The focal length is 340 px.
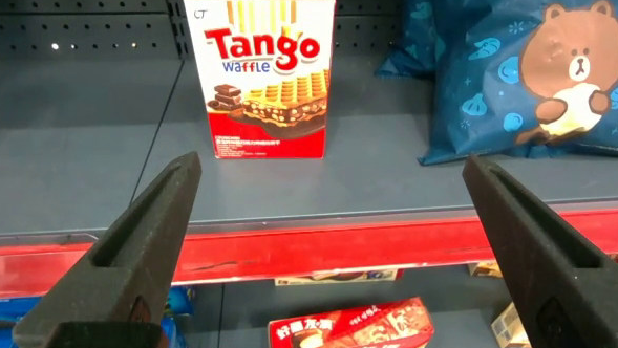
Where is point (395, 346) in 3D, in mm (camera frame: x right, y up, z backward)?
(127, -254, -500)

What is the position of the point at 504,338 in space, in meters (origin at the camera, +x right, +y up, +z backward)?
(0.359, -0.302, -0.621)

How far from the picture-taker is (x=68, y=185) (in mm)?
286

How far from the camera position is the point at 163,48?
44.4cm

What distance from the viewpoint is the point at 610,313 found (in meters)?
0.065

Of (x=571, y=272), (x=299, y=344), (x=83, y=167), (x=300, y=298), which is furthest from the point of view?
(x=300, y=298)

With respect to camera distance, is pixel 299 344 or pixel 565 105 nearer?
pixel 565 105

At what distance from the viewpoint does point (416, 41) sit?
39.7cm

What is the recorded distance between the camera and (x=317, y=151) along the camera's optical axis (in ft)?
1.009

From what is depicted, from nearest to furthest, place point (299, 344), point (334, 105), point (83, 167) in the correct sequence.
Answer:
point (83, 167), point (334, 105), point (299, 344)

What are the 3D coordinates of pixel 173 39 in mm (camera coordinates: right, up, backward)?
(-173, 172, -437)

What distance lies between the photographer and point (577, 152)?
0.318 metres

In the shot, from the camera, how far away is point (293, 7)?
0.734ft

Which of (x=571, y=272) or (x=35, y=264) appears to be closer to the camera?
(x=571, y=272)

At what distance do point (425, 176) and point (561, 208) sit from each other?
0.110 metres

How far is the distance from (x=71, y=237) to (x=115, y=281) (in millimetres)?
227

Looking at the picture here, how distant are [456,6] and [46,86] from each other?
0.447m

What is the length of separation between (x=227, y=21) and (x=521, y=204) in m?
0.206

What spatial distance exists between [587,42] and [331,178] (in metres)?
0.227

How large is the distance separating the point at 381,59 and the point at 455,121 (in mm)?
210

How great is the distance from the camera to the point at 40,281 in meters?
0.253

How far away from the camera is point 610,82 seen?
27.1 centimetres

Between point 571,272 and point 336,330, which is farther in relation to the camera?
point 336,330
